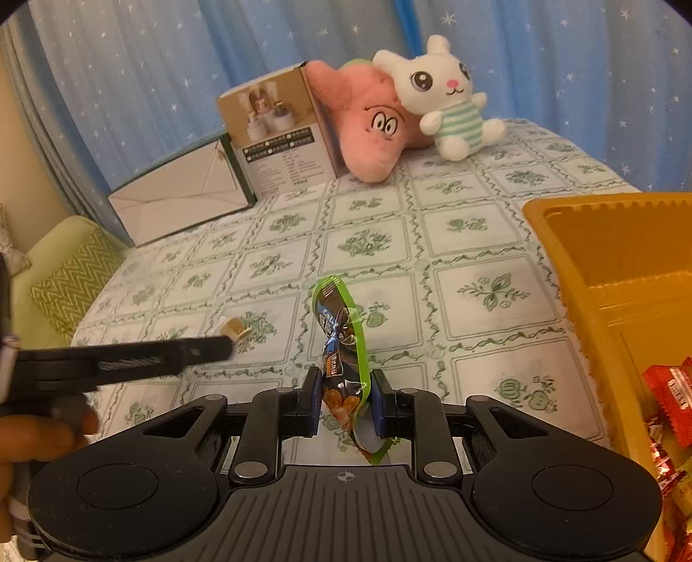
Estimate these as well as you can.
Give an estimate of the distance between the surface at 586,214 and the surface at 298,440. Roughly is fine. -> roughly 243 millimeters
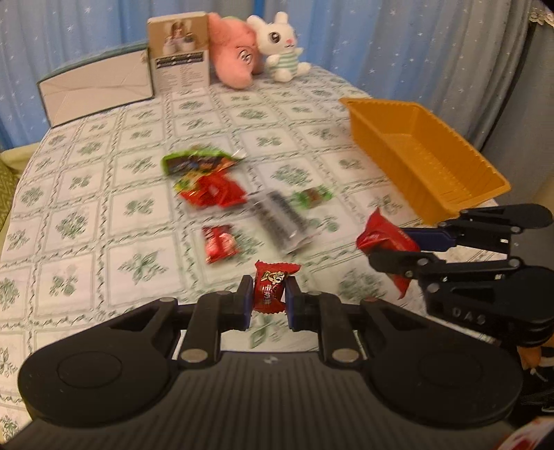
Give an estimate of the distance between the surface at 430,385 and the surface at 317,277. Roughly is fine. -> roughly 207 millimeters
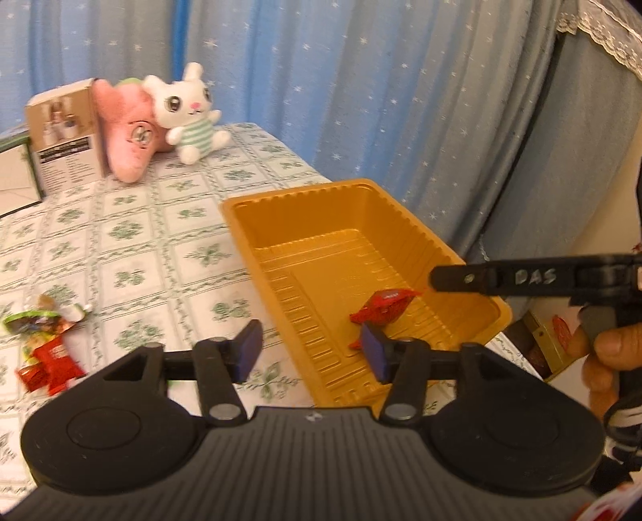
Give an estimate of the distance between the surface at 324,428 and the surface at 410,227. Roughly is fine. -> roughly 324 millimeters
